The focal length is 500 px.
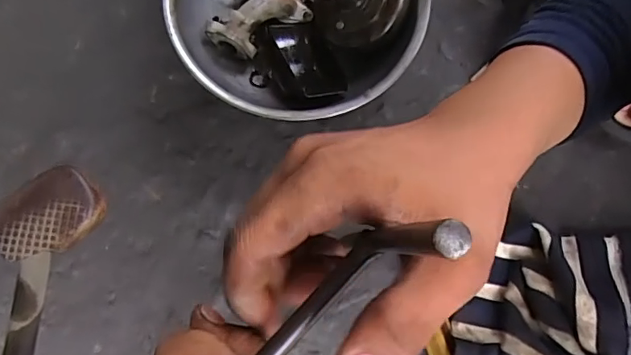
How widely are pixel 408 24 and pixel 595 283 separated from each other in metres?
0.303

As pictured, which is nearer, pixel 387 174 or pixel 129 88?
pixel 387 174

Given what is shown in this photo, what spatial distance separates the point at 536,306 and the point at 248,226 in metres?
0.397

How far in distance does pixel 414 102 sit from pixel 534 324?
9.84 inches

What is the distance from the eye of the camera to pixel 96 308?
1.756 feet

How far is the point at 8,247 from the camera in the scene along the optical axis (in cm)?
24.6

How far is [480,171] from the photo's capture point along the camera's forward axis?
0.663 ft

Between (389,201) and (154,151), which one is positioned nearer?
(389,201)

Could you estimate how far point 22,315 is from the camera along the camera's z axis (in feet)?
1.031

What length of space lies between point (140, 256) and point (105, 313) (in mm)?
66

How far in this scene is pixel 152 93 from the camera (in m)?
0.562

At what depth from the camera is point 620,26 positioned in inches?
10.07

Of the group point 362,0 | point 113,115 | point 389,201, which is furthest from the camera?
point 113,115

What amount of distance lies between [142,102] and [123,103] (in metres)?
0.023

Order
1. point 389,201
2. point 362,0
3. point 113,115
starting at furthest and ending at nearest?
point 113,115 > point 362,0 > point 389,201

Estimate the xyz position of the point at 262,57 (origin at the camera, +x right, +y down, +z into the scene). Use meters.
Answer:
(-0.059, -0.134, 0.546)

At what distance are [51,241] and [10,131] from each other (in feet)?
1.311

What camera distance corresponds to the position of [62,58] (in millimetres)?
575

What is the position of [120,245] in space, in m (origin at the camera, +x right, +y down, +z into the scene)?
(-0.208, 0.070, 0.544)

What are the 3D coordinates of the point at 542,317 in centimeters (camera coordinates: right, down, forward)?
(21.2, 12.8, 48.6)

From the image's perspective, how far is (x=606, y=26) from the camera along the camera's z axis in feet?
0.845

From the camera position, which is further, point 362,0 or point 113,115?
point 113,115

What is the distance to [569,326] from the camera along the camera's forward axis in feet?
1.543
